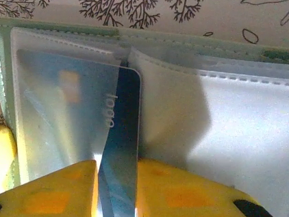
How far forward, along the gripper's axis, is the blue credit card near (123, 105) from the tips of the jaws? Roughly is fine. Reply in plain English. Counting only the direction the gripper points, the blue credit card near (123, 105) is ahead of the jaw tips by 0.01 m.
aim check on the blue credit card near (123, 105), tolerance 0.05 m Yes
